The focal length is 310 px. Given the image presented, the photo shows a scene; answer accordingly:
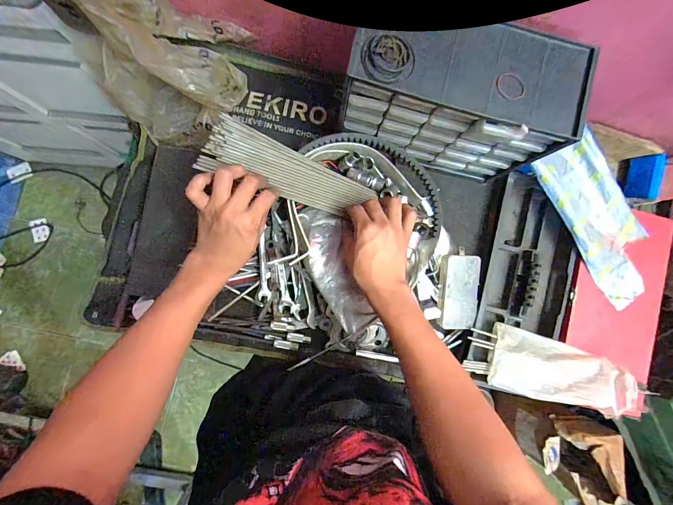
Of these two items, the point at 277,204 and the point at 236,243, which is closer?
the point at 236,243

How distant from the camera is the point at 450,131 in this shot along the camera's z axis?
44.7 centimetres

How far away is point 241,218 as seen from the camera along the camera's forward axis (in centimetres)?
37.1

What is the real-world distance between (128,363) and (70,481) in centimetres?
9.7

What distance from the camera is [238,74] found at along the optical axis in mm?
509

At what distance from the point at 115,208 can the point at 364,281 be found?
0.43 metres

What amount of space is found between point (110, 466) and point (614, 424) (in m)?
1.36

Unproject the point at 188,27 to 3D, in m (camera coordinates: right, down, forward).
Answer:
(-0.239, -0.363, 0.503)

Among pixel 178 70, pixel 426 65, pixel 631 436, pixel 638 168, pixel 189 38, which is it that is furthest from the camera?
pixel 631 436

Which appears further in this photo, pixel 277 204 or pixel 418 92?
pixel 277 204

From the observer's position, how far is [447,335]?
0.57 meters

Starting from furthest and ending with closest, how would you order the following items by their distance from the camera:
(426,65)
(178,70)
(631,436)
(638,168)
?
(631,436), (638,168), (178,70), (426,65)

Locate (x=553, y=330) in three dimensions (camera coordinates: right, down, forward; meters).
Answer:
(0.397, 0.143, 0.571)

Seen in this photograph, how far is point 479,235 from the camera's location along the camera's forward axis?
1.919 ft

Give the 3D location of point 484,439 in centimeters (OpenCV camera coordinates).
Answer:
(13.6, 17.1, 28.7)

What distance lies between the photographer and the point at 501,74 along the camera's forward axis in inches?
14.98

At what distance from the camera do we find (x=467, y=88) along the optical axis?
381mm

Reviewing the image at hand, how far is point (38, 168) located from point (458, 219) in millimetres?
1474

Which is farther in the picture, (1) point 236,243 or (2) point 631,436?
(2) point 631,436

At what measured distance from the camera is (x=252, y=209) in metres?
0.37

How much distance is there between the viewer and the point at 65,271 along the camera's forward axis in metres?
1.23

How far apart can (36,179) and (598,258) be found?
66.51 inches

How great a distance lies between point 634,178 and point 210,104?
766 millimetres
